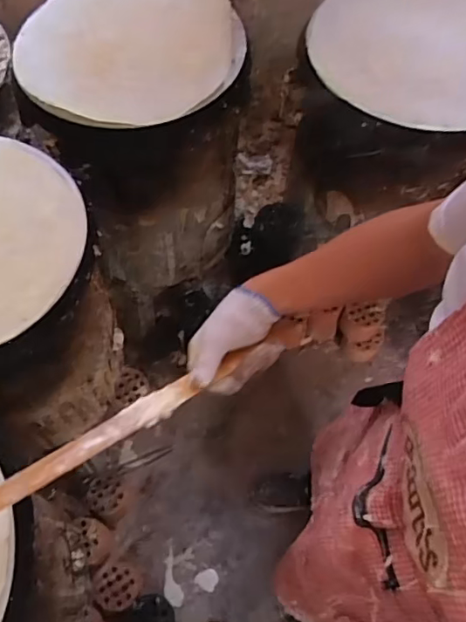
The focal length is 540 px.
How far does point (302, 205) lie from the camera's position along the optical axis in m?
1.185

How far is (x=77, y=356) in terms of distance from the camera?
85.9 cm

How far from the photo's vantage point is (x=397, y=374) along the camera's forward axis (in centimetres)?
153.0

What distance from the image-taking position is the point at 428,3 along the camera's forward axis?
102.1 centimetres

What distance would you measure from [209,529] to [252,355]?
904 millimetres

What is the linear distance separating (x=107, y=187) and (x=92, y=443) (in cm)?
59.3

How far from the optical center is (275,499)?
1.341 m

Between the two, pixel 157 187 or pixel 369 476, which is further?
pixel 157 187

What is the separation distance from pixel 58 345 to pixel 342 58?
669 millimetres

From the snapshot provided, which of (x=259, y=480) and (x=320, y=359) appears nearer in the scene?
(x=259, y=480)

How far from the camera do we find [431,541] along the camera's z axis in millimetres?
378

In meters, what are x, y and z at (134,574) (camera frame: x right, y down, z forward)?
(-0.224, 0.599, 1.207)

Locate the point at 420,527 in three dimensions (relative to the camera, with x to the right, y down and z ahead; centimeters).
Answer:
(13.1, 15.3, 39.4)

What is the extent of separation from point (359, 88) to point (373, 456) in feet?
2.077

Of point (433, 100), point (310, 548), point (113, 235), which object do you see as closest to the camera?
point (310, 548)

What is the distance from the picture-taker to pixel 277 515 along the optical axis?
1.376 m

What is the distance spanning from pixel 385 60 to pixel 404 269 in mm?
573

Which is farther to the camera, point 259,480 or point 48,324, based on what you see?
point 259,480

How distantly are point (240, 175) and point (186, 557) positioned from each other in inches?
41.49

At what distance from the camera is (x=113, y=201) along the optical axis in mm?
1021

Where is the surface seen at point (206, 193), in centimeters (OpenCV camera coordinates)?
(-5.6, -23.4, 108.5)

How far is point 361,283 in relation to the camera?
56.7cm

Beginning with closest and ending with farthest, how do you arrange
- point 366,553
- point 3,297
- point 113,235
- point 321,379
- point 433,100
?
point 366,553
point 3,297
point 433,100
point 113,235
point 321,379
